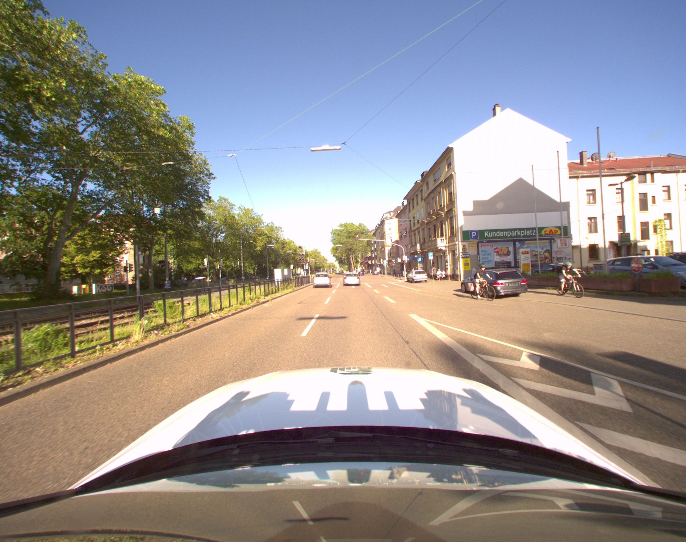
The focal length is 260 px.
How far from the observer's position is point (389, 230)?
71.0 meters

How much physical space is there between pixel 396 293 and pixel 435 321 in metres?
9.73

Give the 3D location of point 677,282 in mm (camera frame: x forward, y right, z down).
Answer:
(10201, 13121, 518)

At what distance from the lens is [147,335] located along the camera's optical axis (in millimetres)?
5738

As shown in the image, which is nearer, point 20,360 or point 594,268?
point 20,360

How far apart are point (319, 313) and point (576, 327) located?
7426mm

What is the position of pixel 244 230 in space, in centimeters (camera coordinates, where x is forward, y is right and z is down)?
(6126, -2457, -919)

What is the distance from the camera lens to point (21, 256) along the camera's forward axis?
40376 millimetres

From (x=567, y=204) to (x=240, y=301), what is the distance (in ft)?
106

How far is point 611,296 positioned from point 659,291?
1.37 m

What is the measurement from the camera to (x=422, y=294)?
15.9 metres

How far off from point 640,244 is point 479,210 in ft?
74.8

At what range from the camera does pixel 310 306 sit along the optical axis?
1143 cm

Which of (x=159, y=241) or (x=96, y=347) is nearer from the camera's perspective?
(x=96, y=347)

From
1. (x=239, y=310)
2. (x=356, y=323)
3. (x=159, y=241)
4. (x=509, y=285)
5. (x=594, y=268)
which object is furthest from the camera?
(x=159, y=241)

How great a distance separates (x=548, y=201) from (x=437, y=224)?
1110cm

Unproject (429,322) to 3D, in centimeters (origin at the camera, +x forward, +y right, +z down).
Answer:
(750, 240, 153)

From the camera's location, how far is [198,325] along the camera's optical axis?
720cm

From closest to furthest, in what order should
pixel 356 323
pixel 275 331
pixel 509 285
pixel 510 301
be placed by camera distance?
1. pixel 275 331
2. pixel 356 323
3. pixel 510 301
4. pixel 509 285

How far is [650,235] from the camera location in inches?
1231

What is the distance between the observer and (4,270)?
39563mm

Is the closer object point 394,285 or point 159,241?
point 394,285

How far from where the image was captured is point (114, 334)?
605 cm
